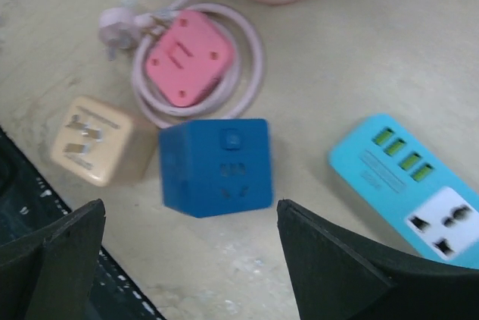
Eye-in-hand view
<question>Q: lateral offset of the white adapter at x=105, y=141 from the end effector's fingertips. In cm, please. Don't use digits.</question>
<answer>left by six centimetres</answer>
<question>closer to the fingers: the teal power strip at x=428, y=205 or the blue cube socket at x=214, y=150</question>
<answer>the blue cube socket</answer>
<question>Teleop check — nudging the hand 18 centimetres forward, would it still be short of the pink adapter at x=190, y=58? (Y/N)</question>
<answer>N</answer>
